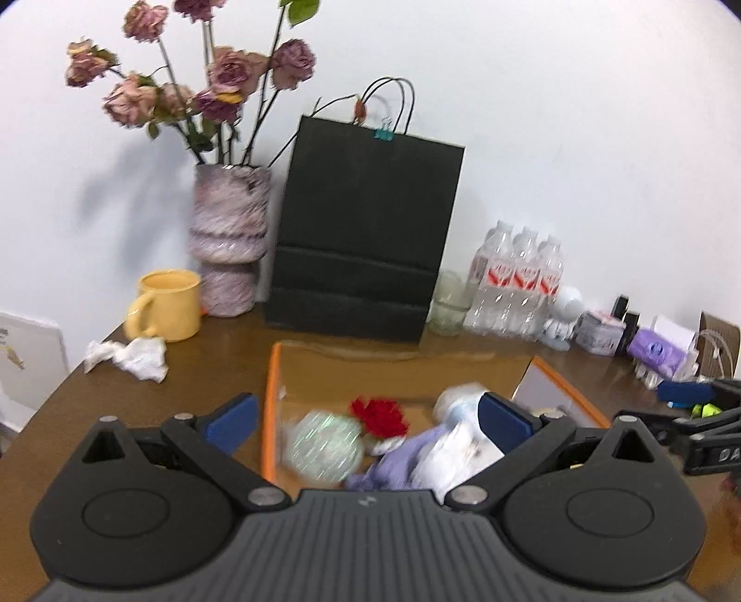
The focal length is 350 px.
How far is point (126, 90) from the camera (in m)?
0.268
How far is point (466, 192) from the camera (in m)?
0.607
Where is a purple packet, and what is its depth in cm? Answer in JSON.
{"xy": [408, 456], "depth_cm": 28.7}
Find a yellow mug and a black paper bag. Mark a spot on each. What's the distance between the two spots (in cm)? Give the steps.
Yellow mug: at (167, 306), depth ~ 40.5 cm
Black paper bag: at (366, 236), depth ~ 50.7 cm
Gap across the image ~ 28.4 cm
Depth gap = 50.7 - 40.5 = 10.2 cm
Straight-line distance = sqrt(gap across the image**2 + depth gap**2) = sqrt(28.4**2 + 10.2**2) = 30.2 cm
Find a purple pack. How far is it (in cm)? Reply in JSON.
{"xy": [658, 352], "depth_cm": 53.8}
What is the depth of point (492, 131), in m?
0.563
